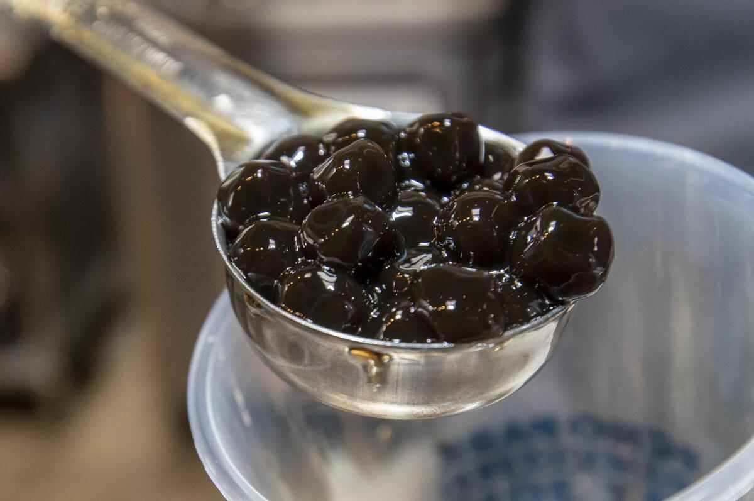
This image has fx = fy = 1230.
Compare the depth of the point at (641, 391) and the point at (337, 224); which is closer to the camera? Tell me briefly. The point at (337, 224) is in front.
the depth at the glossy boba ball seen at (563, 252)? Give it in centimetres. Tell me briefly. Around 15.1 cm.
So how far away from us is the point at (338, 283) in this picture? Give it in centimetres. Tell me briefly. It's about 15.2 cm away.
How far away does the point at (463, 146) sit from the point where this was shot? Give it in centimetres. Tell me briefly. Roughly 17.0 cm from the viewpoint.
